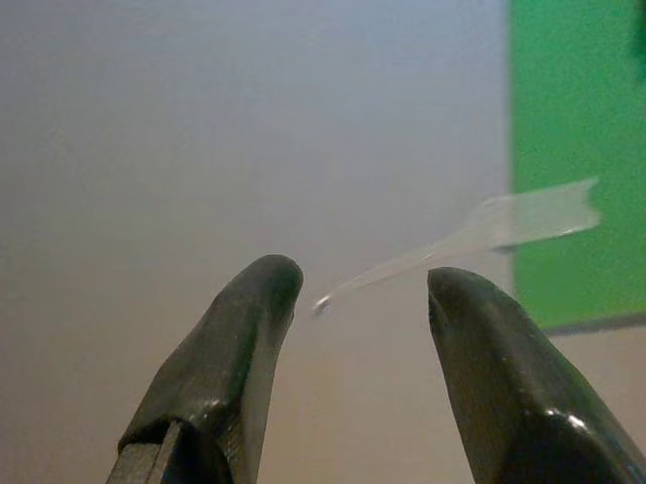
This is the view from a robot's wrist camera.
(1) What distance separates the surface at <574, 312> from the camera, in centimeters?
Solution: Maybe 38.4 cm.
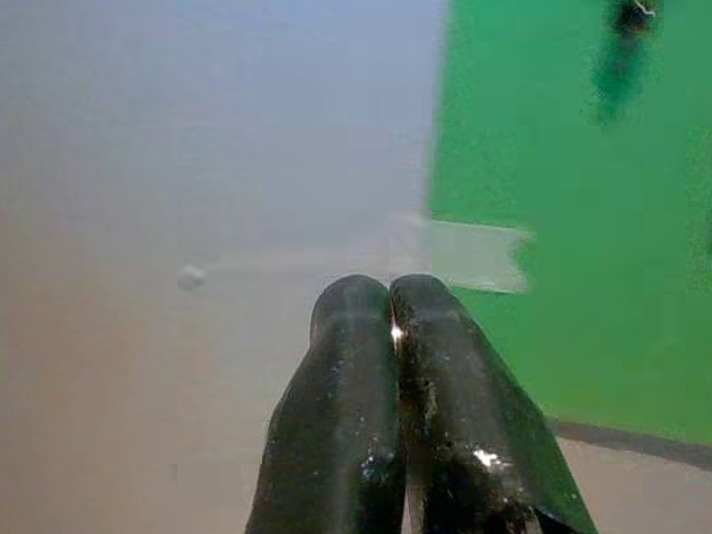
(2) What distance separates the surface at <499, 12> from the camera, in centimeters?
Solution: Maybe 28.7 cm.
